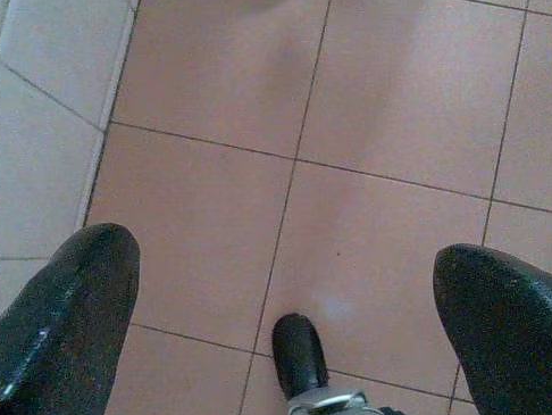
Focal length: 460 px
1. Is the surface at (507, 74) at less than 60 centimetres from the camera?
No
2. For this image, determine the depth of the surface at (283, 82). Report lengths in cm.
About 71.2 centimetres from the camera.
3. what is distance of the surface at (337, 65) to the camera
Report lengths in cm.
71.3 centimetres.
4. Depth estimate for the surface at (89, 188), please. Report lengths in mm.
Somewhere near 678 millimetres.
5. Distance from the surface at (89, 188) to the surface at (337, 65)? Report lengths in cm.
41.6 centimetres or so.
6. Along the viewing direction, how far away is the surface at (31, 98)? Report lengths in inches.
I'd say 19.0 inches.
